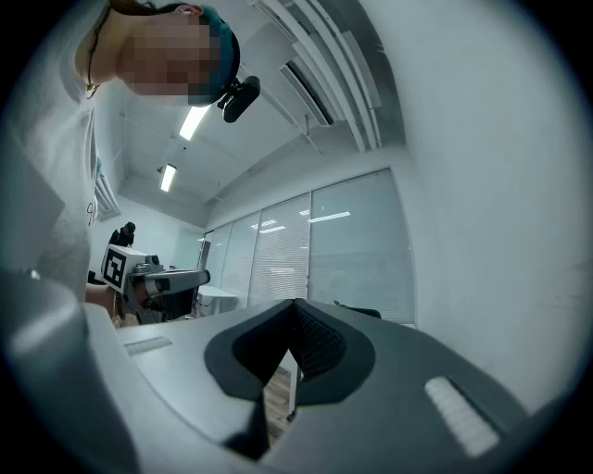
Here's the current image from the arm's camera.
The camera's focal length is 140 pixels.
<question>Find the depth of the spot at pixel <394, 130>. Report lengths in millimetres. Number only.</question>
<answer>1520</answer>
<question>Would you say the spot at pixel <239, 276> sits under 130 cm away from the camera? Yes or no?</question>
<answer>No</answer>
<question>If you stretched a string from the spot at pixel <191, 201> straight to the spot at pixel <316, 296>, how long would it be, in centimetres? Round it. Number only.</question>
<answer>516</answer>
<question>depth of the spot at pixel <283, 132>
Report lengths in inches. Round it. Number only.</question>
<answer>90</answer>
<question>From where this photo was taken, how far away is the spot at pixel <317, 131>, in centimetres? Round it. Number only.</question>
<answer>226</answer>
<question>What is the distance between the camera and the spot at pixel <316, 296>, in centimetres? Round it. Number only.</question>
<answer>157</answer>
